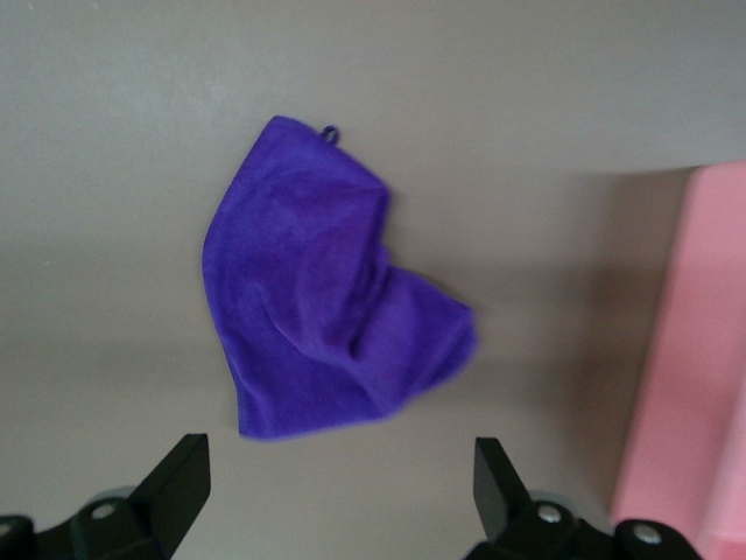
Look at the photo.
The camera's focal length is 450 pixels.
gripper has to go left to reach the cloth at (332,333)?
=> yes
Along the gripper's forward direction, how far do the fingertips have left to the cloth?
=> 11.7 centimeters
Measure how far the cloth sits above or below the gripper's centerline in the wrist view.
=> up 1.5 centimeters
